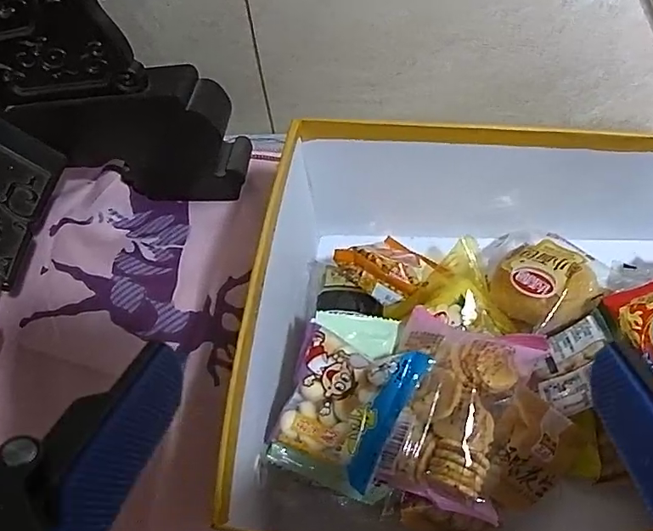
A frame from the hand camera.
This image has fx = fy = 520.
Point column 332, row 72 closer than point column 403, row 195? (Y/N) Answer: N
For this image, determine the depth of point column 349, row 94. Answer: roughly 0.43 metres
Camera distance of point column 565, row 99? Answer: roughly 0.41 metres
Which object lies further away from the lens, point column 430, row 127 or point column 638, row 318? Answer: point column 430, row 127
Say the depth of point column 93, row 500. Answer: roughly 0.08 metres
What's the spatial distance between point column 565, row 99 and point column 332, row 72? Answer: roughly 0.21 metres
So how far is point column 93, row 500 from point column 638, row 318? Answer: roughly 0.27 metres
